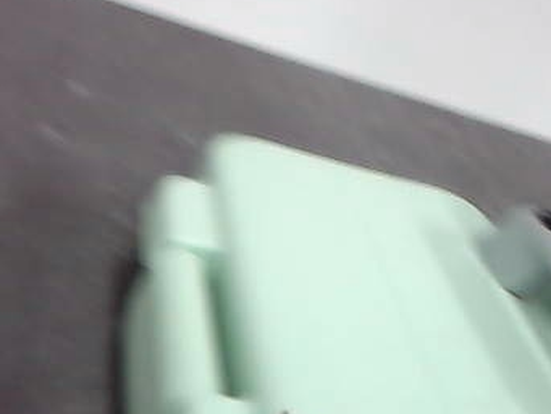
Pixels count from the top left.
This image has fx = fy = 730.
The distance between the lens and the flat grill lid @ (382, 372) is 25.5 cm.
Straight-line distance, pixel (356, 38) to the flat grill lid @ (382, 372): 56.0 cm.
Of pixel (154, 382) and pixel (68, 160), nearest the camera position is pixel (154, 382).
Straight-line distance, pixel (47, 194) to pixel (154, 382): 19.2 cm.
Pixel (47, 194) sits 41.0 cm from the camera.
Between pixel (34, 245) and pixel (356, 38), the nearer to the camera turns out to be pixel (34, 245).
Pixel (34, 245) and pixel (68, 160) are 8.8 cm apart.
